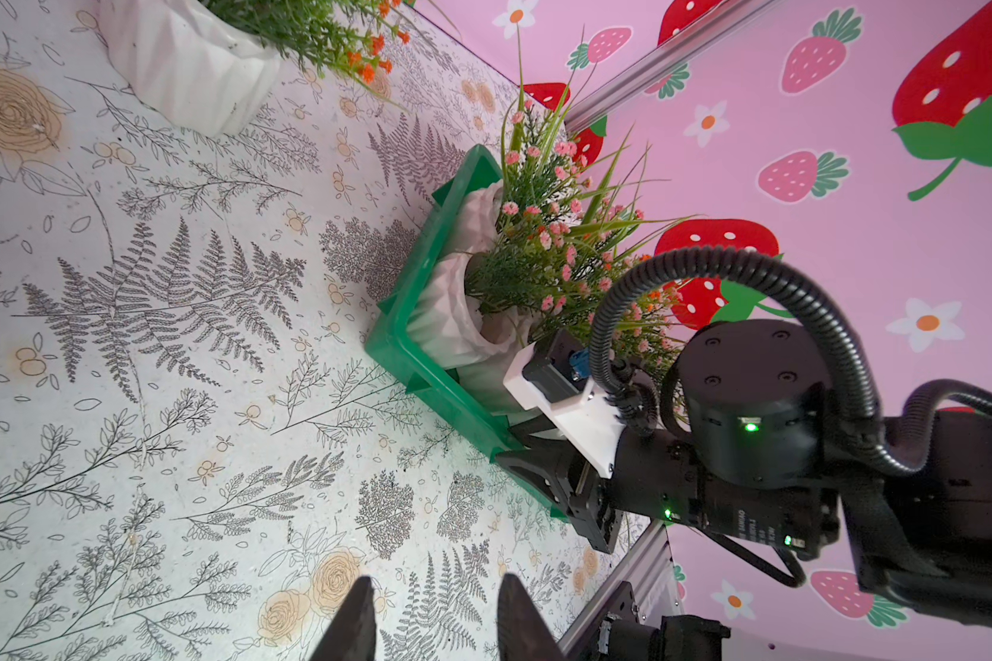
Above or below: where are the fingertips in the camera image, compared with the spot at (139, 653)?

In the camera image, the fingertips are above the spot at (139, 653).

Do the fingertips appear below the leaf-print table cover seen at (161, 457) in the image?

Yes.

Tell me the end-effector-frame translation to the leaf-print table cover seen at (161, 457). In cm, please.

The fingertips will meet the leaf-print table cover seen at (161, 457) after a gripper-frame move of 15.8 centimeters to the left, 5.7 centimeters down and 11.3 centimeters forward.

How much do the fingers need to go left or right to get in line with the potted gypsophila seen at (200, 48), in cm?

Best guess: 13.0 centimeters to the left.

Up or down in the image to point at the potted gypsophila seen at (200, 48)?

Go up to aim at the potted gypsophila seen at (200, 48).

